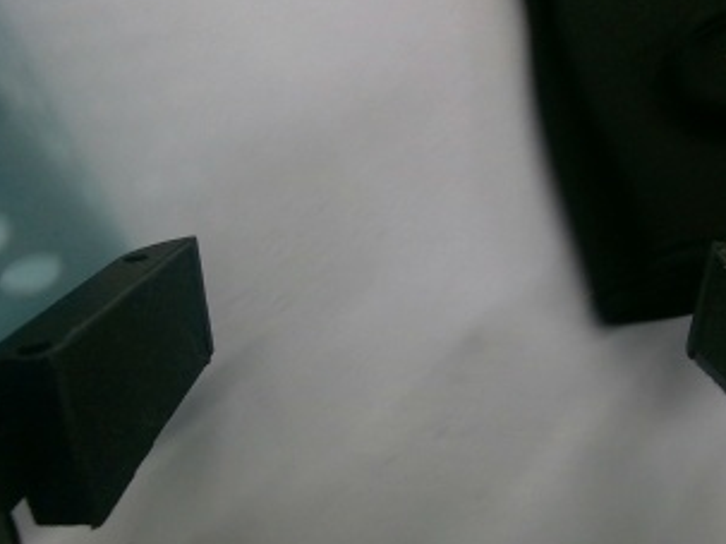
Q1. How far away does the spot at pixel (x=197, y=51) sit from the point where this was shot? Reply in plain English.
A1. The camera is separated from the spot at pixel (x=197, y=51) by 6.3 inches.

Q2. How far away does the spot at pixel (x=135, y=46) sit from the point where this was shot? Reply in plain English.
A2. The camera is separated from the spot at pixel (x=135, y=46) by 6.4 inches.

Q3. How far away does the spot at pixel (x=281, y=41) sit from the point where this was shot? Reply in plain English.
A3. The camera is separated from the spot at pixel (x=281, y=41) by 6.4 inches.

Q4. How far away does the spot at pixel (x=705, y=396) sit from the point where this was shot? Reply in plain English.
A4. The camera is separated from the spot at pixel (x=705, y=396) by 4.5 inches.

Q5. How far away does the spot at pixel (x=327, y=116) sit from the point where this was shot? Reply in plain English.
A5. The camera is separated from the spot at pixel (x=327, y=116) by 5.9 inches.

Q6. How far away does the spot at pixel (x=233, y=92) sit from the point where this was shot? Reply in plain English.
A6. The camera is separated from the spot at pixel (x=233, y=92) by 6.1 inches.

